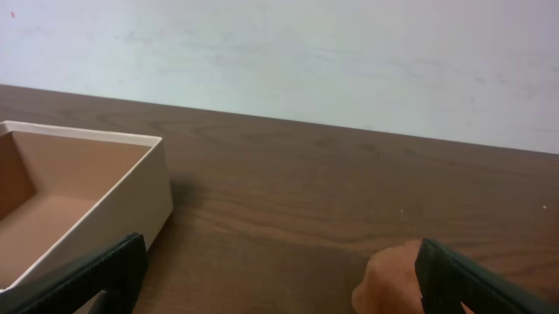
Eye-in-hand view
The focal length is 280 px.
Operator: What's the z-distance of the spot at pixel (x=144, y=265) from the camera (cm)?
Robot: 9.5 cm
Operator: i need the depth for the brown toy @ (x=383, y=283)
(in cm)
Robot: 21.5 cm
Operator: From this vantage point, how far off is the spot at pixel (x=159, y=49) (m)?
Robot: 0.585 m
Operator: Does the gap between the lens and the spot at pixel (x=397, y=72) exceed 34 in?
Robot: no
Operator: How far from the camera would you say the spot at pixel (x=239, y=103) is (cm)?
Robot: 61.4 cm
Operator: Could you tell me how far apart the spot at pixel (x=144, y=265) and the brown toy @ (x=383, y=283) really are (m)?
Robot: 0.185 m
